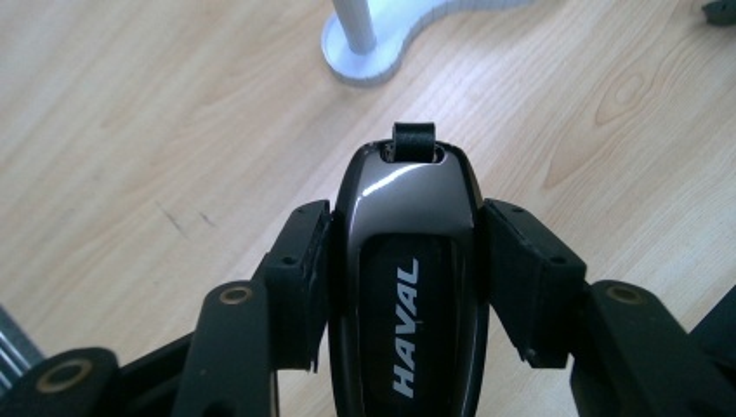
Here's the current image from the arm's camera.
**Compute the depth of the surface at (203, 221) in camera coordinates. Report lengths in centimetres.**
28.7

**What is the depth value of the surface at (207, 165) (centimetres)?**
28.9

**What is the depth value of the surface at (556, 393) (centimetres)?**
24.7

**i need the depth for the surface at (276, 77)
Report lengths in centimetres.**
28.6

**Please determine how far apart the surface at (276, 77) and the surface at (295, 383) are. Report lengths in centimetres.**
22.7

